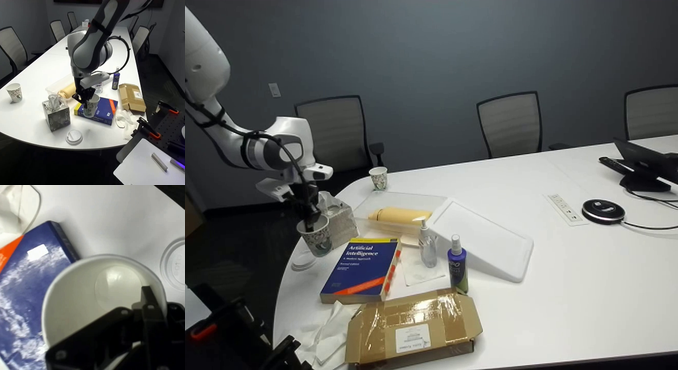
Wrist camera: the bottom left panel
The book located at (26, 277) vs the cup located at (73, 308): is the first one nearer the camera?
No.

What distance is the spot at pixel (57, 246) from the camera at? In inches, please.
About 10.6 in from the camera.

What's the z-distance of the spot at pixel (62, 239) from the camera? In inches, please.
Its depth is about 10.9 in.

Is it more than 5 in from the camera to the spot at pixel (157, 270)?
Yes.

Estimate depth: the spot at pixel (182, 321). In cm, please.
Roughly 9.8 cm.

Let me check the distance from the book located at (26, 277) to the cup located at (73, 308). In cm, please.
About 12.3 cm apart.

